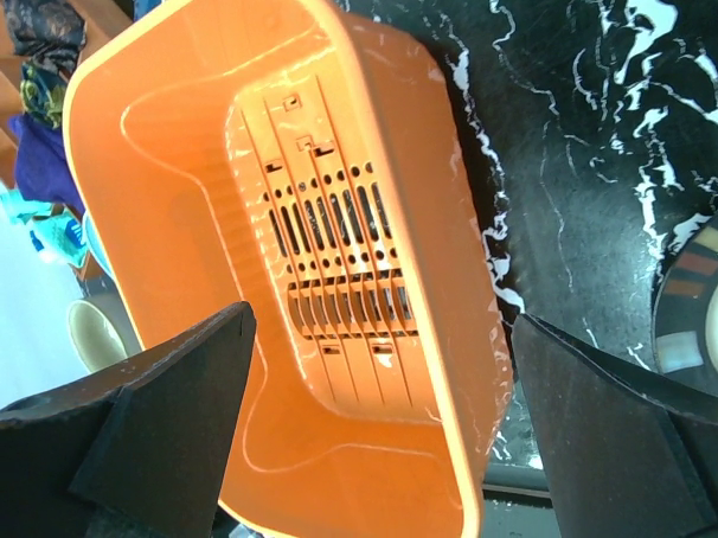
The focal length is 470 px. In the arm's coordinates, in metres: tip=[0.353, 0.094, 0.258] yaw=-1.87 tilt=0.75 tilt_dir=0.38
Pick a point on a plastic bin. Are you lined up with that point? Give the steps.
Plastic bin: pixel (262, 141)
Going straight down, the gripper lands at: (545, 196)
Offset right in the image ≈ -0.254 m
Offset up in the image ≈ 0.038 m
Image right, in the arm's axes = (cos(yaw), sin(yaw)) = (cos(-1.87), sin(-1.87)) = (-0.295, -0.956)
Image up, in the arm's axes = (-sin(yaw), cos(yaw)) = (0.956, -0.295)
Move = offset right * image right + offset up * image up = -0.254 * (-0.295, -0.956) + 0.038 * (0.956, -0.295) = (0.111, 0.232) m
New position = tip + move = (0.353, 0.094) + (0.111, 0.232) = (0.464, 0.326) m
Distance to move = sqrt(0.111^2 + 0.232^2) = 0.257 m
Lined up (within 0.02 m)? 0.257 >= 0.02, so no
